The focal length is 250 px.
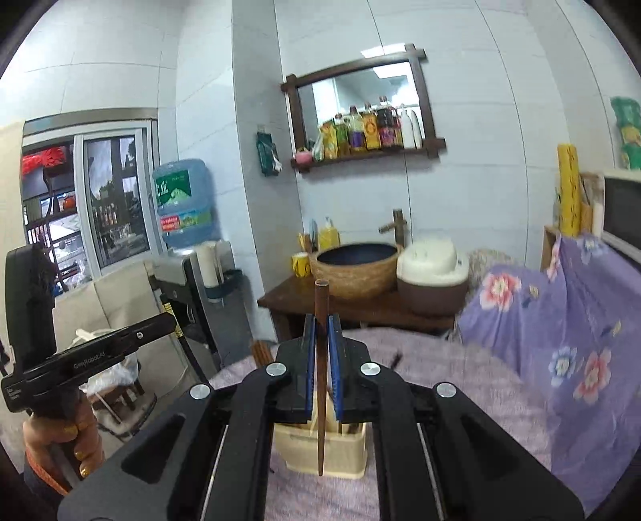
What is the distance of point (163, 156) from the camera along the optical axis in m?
1.053

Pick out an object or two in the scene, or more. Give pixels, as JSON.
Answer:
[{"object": "mirror shelf", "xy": [361, 119]}]

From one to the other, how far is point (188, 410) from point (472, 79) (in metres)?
1.317

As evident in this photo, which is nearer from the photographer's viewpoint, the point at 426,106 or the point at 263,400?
the point at 263,400

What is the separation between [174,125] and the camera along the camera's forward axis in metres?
1.070

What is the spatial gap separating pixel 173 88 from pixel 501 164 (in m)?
1.781

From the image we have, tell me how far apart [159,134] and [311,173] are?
0.893m

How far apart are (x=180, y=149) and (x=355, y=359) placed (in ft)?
4.724

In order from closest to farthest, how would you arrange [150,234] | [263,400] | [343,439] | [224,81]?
[263,400]
[343,439]
[224,81]
[150,234]

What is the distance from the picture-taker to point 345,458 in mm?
255

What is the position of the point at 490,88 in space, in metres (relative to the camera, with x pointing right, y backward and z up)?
(0.766, -0.711, 0.769)

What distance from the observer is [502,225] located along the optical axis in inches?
35.46

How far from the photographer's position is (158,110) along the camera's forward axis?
95.3cm

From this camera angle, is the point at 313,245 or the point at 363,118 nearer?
the point at 363,118

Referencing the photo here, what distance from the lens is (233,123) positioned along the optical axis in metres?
0.900

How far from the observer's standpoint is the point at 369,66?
35.43 inches

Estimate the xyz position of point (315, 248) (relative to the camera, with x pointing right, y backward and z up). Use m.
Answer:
(-0.029, -1.321, 0.053)

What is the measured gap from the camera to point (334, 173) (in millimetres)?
1204
